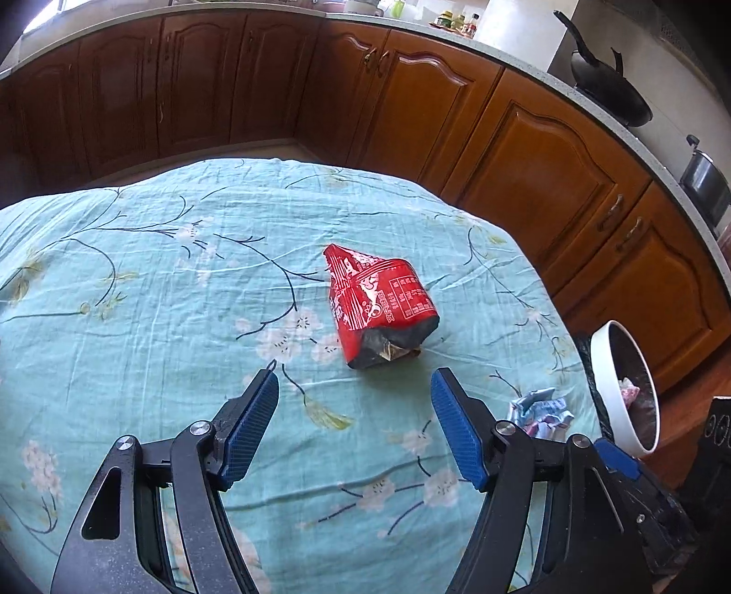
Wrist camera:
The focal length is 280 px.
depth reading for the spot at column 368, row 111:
88.4 cm
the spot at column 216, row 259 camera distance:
19.3 cm
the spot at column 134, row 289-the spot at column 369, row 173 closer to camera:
the spot at column 134, row 289
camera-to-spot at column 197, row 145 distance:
102.7 cm
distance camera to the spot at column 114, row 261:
16.3 cm
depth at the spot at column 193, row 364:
14.4 cm
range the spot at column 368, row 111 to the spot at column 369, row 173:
63.8 cm
